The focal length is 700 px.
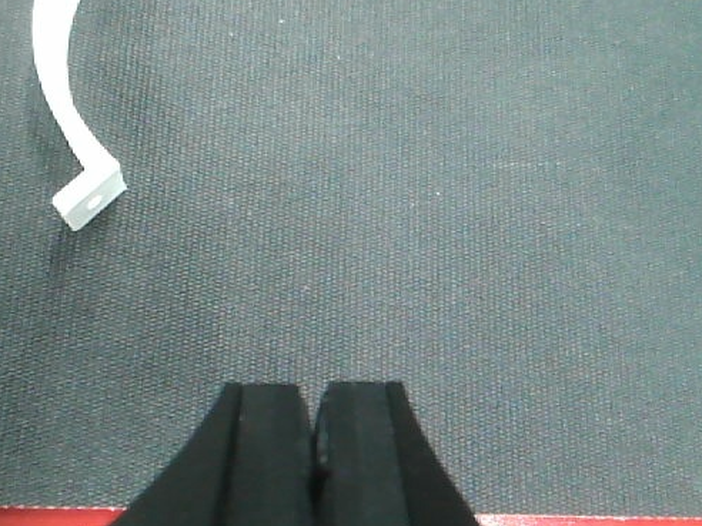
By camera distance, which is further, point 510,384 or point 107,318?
point 510,384

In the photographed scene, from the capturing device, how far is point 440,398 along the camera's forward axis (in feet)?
0.87

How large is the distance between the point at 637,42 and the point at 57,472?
29.0cm

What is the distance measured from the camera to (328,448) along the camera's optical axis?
3.56 inches

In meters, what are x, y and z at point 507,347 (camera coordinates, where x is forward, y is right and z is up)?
(0.276, 0.059, -0.032)

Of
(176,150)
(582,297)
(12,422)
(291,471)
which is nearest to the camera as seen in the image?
(291,471)

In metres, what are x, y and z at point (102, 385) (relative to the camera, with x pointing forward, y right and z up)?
(0.243, -0.087, -0.043)

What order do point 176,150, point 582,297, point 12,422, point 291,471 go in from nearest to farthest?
point 291,471 < point 12,422 < point 176,150 < point 582,297

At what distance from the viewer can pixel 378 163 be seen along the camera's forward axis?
28.0cm

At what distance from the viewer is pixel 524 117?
0.30m

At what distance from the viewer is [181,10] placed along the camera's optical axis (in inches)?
10.88

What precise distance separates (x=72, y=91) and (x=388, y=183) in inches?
5.01

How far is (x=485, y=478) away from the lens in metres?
0.26

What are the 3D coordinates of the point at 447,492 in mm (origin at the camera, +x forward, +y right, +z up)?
(86, 11, -27)

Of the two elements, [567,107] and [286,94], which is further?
[567,107]

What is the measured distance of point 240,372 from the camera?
253 mm

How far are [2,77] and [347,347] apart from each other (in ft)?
0.54

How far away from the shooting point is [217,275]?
25.9cm

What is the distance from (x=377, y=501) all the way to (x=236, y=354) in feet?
0.58

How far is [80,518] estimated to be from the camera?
23.4cm

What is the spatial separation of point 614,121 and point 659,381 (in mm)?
107

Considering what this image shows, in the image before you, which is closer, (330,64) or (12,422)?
(12,422)

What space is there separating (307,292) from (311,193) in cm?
3.9
